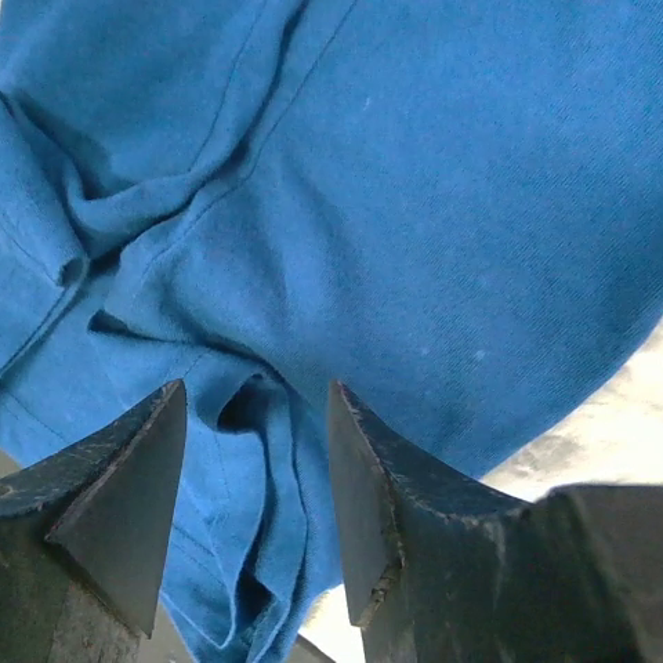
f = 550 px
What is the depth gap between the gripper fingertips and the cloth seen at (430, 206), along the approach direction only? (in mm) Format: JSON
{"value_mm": 36}
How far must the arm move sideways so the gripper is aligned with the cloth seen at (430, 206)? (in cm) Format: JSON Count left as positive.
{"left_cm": -4.6}
